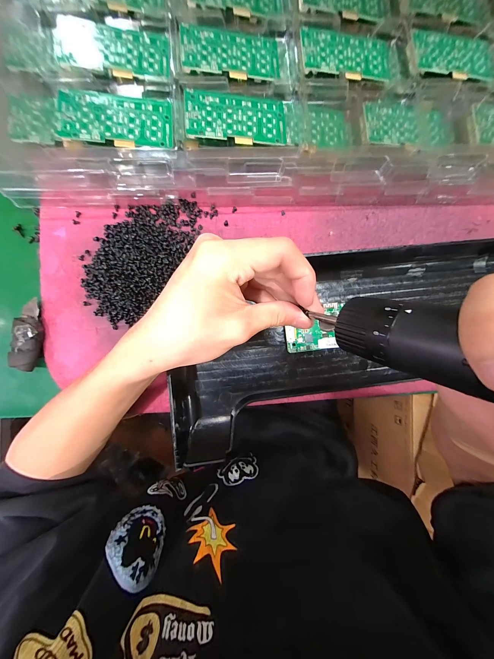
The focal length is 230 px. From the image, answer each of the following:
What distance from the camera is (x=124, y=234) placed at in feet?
0.818

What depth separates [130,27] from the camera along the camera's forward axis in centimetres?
22.1

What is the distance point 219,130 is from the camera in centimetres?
21.5

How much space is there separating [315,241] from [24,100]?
0.311 meters

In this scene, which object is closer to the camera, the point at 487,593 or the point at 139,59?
the point at 487,593

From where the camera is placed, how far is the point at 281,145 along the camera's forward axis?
225 mm

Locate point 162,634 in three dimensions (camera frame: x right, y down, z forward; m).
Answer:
(-0.063, 0.229, 0.175)

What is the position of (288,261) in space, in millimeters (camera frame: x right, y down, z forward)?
(24, -39, 135)

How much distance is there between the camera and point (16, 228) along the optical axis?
0.824 feet

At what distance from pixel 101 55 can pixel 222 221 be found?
17.4cm

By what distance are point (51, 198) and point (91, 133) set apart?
0.306 ft

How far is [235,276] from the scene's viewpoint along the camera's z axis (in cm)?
12.9

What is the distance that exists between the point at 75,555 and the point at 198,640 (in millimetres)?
117

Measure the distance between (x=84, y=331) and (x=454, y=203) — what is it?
45.8 cm

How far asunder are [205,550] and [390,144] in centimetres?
45.1

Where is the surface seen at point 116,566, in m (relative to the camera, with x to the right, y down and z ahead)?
(-0.106, 0.194, 0.190)

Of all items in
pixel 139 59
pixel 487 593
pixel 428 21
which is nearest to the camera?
pixel 487 593

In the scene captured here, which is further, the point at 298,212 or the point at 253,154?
the point at 298,212

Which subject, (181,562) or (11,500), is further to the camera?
(181,562)

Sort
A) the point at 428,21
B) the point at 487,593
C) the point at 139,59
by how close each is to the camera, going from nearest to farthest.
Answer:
the point at 487,593 < the point at 139,59 < the point at 428,21

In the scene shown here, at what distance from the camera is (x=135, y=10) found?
22.5 centimetres

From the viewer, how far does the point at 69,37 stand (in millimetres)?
211

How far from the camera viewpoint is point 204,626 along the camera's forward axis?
0.189 meters
